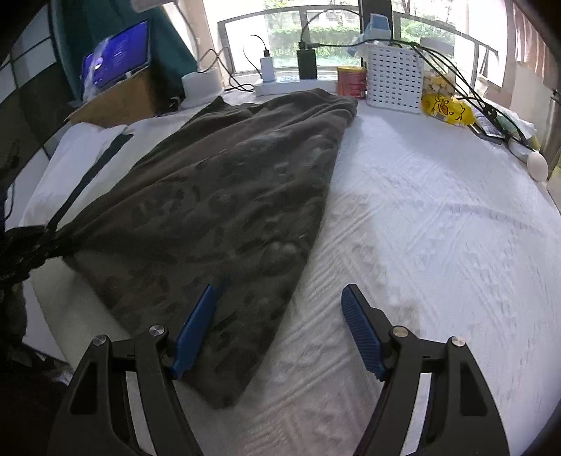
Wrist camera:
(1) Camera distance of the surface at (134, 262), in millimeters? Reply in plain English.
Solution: Seen from the camera, the surface at (134, 262) lies at a depth of 138 millimeters.
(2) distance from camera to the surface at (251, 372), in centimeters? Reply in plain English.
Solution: In camera coordinates, the surface at (251, 372) has a depth of 9.7 centimeters.
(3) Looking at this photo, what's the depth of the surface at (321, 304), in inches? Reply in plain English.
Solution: The camera is separated from the surface at (321, 304) by 4.6 inches.
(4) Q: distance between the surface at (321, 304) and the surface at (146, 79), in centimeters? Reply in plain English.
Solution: The distance from the surface at (321, 304) to the surface at (146, 79) is 59.6 centimeters.
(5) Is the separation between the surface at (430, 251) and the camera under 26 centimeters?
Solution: yes
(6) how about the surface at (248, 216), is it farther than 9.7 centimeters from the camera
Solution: yes
